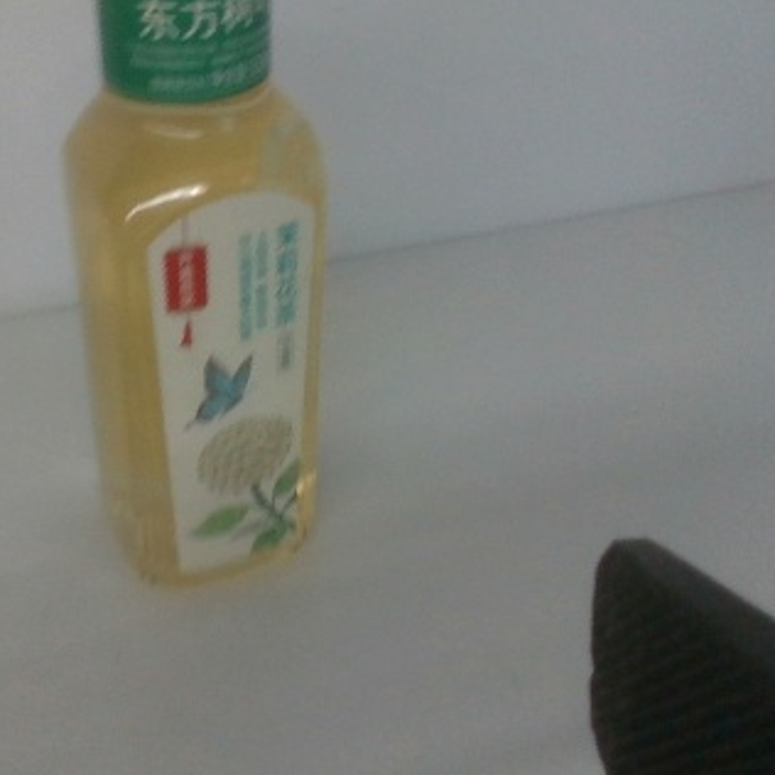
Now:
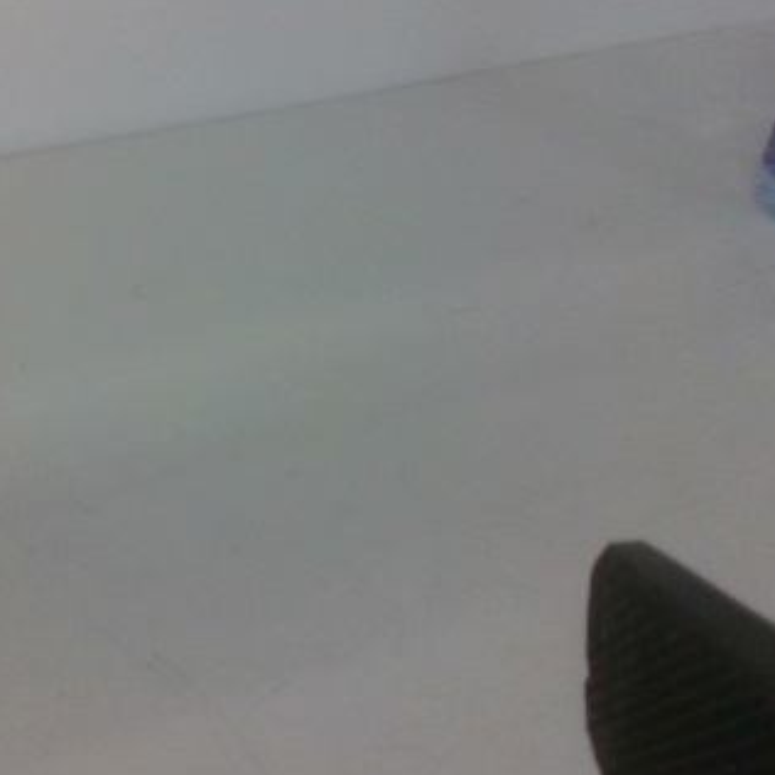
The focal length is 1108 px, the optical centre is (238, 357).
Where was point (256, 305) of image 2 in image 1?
[481, 548]
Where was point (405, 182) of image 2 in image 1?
[690, 353]
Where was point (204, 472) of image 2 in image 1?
out of view
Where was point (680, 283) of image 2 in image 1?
out of view
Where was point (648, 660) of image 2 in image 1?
on the gripper
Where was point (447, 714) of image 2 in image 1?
out of view
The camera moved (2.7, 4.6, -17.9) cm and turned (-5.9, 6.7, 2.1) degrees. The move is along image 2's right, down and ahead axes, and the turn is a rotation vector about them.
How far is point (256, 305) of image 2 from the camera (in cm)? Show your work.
Match in image 1: (481, 548)
Lens distortion: small
Corrected for the turn = (481, 548) rotated by (5.9, -6.7, -2.1) degrees = (350, 423)
Shift in y = 423 - 305 = 118 px
Pixels from centre = 423 - 357 = 66 px
Depth = (focal length * move down - pixels from centre * move ahead) / shift = (1108 * 4.6 - 66 * (-17.9)) / 118 = (5096.8 - (-1181.4)) / 118 = 6278.2 / 118 = 53.2 cm
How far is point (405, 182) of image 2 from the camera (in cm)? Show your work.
Match in image 1: (690, 353)
Lens distortion: small
Corrected for the turn = (690, 353) rotated by (5.9, -6.7, -2.1) degrees = (545, 227)
Shift in x = 545 - 405 = 140 px
Pixels from centre = 545 - 238 = 307 px
Depth = (focal length * move right - pixels from centre * move ahead) / shift = (1108 * 2.7 - 307 * (-17.9)) / 140 = (2991.6 - (-5495.3)) / 140 = 8486.9 / 140 = 60.6 cm
